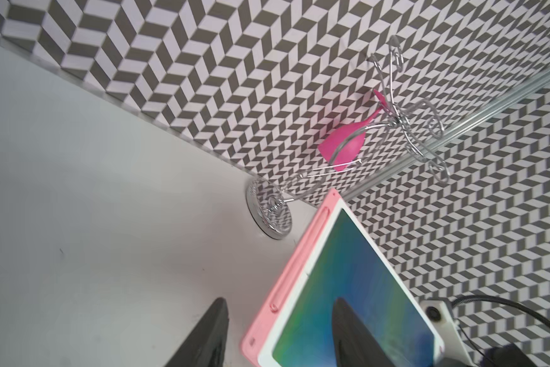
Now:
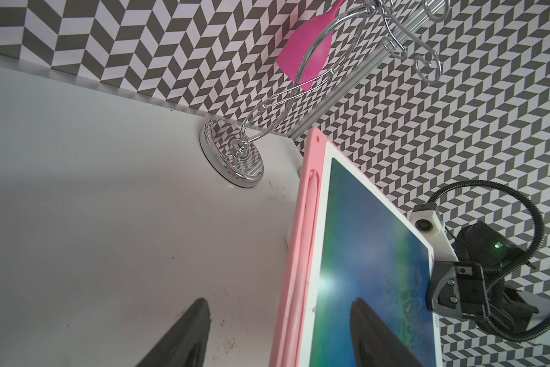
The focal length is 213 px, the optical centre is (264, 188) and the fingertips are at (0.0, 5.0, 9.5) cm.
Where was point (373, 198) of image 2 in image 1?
[378, 259]
